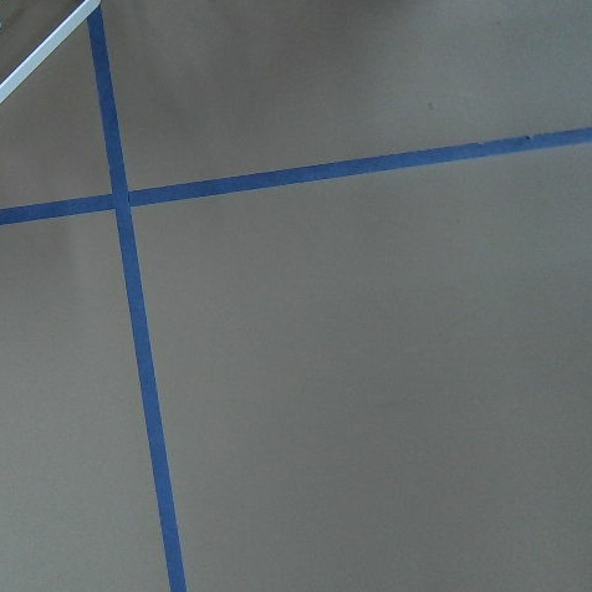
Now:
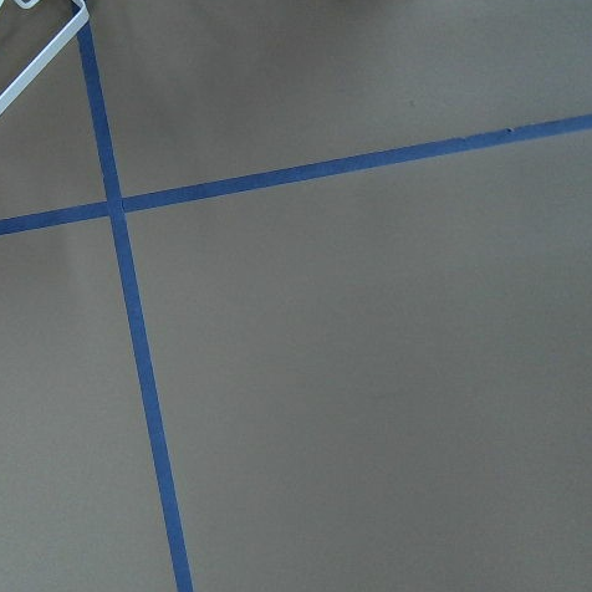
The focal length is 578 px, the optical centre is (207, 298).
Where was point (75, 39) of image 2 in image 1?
[85, 23]
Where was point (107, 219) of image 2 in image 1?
[112, 213]
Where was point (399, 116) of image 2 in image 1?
[417, 118]
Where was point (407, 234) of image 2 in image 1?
[419, 240]
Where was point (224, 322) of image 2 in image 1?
[229, 324]
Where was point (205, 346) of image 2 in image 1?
[209, 347]
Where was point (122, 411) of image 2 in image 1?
[121, 411]
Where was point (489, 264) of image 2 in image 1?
[501, 274]
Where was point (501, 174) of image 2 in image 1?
[518, 183]
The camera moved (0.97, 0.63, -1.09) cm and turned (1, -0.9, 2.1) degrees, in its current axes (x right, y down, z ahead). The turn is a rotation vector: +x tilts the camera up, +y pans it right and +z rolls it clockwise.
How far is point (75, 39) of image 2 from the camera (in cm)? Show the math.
Match in image 1: (85, 23)
Lens distortion: small
With the camera's turn undone = (85, 23) rotated by (-1, 0.9, -2.1) degrees = (86, 41)
Shift in x = 86 − 75 = 11 px
Pixels from centre = 86 − 207 = -121 px
Depth = (focal length × move right − pixels from centre × move ahead) ÷ shift = (578 × 0.97 − (-121) × (-1.09)) ÷ 11 = (560.66 − 131.89) ÷ 11 = 428.77 ÷ 11 = 39.0 cm
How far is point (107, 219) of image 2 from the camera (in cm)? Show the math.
Match in image 1: (112, 213)
Lens distortion: small
With the camera's turn undone = (112, 213) rotated by (-1, 0.9, -2.1) degrees = (119, 227)
Shift in x = 119 − 107 = 12 px
Pixels from centre = 119 − 207 = -88 px
Depth = (focal length × move right − pixels from centre × move ahead) ÷ shift = (578 × 0.97 − (-88) × (-1.09)) ÷ 12 = (560.66 − 95.92) ÷ 12 = 464.74 ÷ 12 = 38.7 cm
